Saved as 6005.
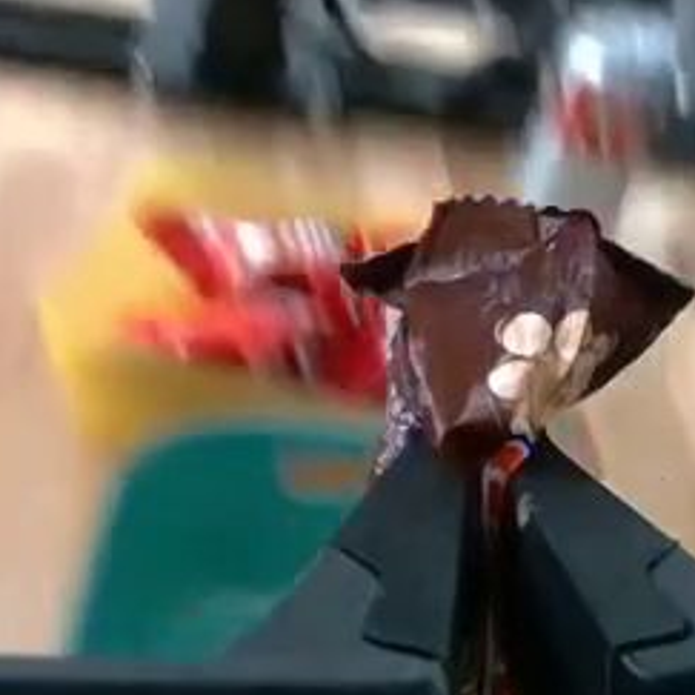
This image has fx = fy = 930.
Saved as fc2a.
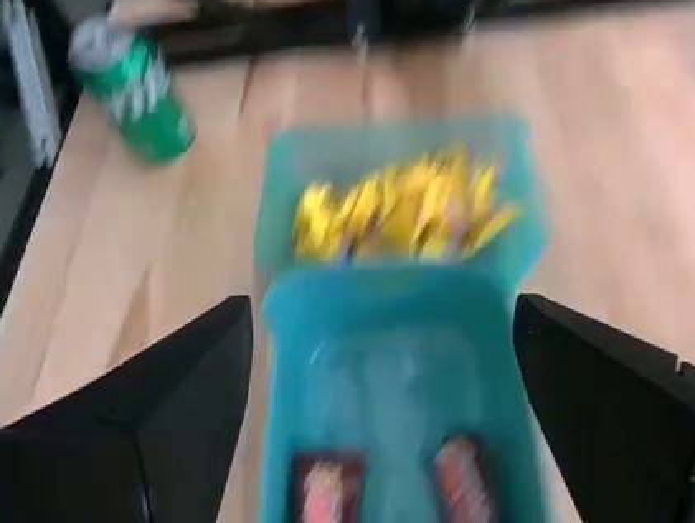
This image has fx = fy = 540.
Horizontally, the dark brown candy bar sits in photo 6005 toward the right.
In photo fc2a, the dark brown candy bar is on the right.
